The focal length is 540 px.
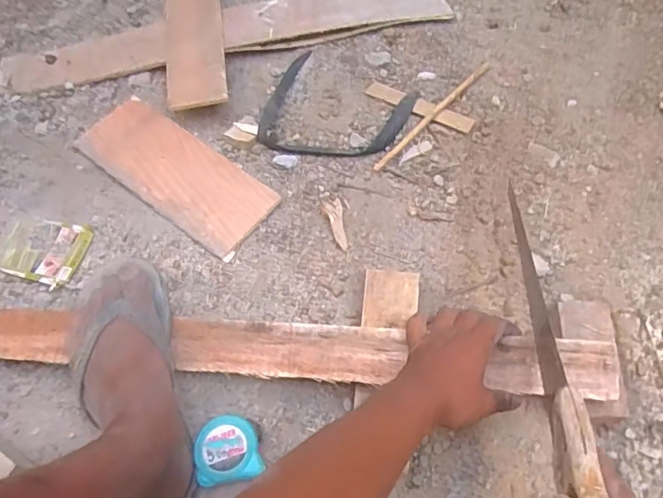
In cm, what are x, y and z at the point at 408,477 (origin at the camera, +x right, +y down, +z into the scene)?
(7.9, 23.2, 55.2)

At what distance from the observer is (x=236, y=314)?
0.642 meters

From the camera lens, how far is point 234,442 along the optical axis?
1.804ft

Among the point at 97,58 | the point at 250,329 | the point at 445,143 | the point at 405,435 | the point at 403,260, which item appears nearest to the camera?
the point at 405,435

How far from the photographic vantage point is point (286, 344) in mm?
557

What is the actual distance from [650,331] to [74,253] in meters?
0.690

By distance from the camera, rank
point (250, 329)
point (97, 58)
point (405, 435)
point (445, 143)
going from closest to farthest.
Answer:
point (405, 435) < point (250, 329) < point (445, 143) < point (97, 58)

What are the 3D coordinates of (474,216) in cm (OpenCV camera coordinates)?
(18.2, -4.1, 68.4)

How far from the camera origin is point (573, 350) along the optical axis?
1.726 feet

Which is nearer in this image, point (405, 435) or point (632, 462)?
point (405, 435)

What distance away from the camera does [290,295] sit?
649 millimetres

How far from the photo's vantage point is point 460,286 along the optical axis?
2.102 feet

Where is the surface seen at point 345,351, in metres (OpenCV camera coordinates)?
(0.015, 0.104, 0.550)

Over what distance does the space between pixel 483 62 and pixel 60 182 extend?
629mm

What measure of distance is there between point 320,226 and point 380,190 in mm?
93

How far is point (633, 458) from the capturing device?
1.769ft

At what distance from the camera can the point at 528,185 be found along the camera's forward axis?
698mm

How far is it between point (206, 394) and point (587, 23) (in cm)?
75.6

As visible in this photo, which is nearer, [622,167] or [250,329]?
[250,329]

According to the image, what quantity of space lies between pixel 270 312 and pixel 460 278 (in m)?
0.229

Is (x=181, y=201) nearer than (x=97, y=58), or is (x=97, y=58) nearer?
(x=181, y=201)

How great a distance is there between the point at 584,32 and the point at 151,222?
27.03 inches

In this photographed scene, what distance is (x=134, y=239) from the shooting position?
694 mm
